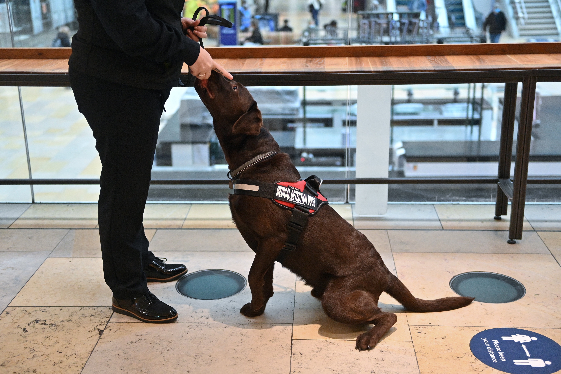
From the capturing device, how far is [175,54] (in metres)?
2.01

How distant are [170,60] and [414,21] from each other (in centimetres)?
390

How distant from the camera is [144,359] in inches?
85.5

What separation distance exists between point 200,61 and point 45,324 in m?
1.46

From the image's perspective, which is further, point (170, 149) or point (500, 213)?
point (170, 149)

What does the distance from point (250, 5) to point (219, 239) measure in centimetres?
480

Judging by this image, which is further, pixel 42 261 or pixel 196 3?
pixel 196 3

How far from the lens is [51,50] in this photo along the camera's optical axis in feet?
10.7

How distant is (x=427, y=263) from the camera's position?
9.71 ft

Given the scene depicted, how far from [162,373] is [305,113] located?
594 centimetres

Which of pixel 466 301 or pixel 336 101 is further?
pixel 336 101

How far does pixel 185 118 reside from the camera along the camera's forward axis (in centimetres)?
700

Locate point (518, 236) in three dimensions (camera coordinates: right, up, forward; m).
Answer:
(1.49, -0.31, 3.16)

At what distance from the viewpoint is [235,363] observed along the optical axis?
7.02 ft

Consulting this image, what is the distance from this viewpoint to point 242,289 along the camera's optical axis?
2736 millimetres

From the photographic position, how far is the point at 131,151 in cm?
217

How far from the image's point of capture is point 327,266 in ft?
7.48

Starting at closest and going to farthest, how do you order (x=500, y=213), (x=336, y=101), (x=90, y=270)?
(x=90, y=270), (x=500, y=213), (x=336, y=101)

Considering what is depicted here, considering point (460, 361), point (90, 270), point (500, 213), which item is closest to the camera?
point (460, 361)

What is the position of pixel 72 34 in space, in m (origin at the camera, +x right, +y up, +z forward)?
(-1.86, 1.36, 4.53)

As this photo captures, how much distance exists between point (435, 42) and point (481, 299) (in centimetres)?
329

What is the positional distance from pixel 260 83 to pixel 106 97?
98 cm

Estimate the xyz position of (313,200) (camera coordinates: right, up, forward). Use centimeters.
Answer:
(15, -6, 231)
